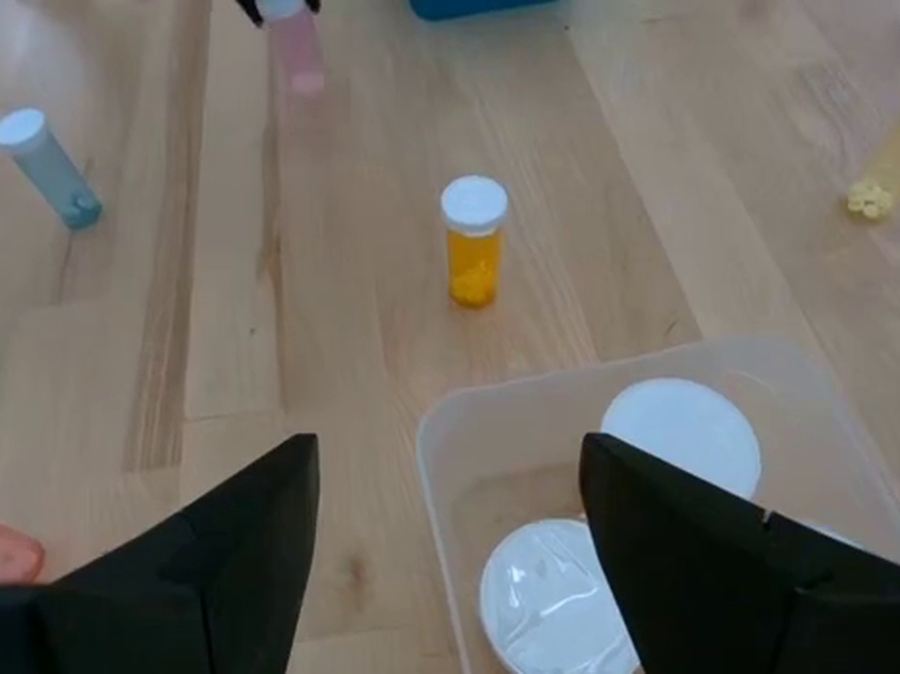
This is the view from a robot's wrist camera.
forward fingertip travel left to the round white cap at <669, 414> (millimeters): 71
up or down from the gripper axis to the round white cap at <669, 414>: down
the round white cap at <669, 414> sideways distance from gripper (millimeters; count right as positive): 73
